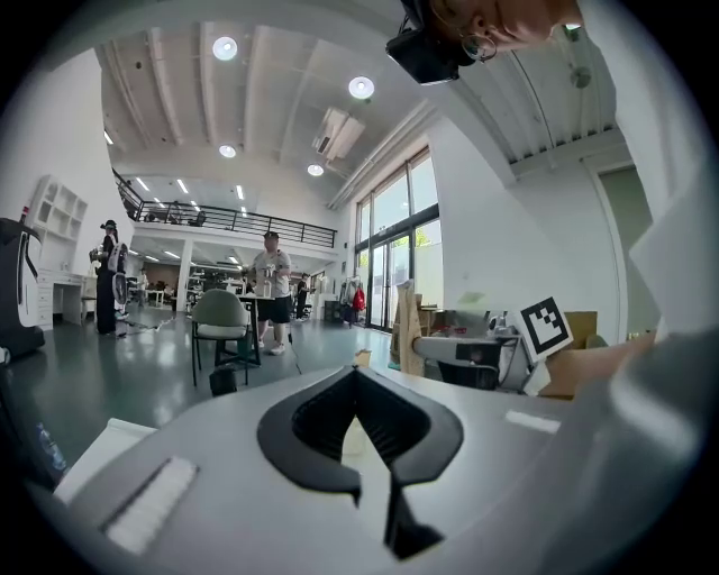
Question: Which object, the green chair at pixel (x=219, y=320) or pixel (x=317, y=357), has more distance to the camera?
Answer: Pixel (x=317, y=357) sits farther back.

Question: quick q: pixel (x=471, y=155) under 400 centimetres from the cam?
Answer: yes

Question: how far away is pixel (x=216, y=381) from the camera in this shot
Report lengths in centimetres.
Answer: 19 centimetres.

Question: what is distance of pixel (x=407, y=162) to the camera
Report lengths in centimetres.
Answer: 396 centimetres from the camera.

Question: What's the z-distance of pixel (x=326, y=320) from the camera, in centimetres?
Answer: Maybe 611 centimetres.

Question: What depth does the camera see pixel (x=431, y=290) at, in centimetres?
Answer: About 321 centimetres.

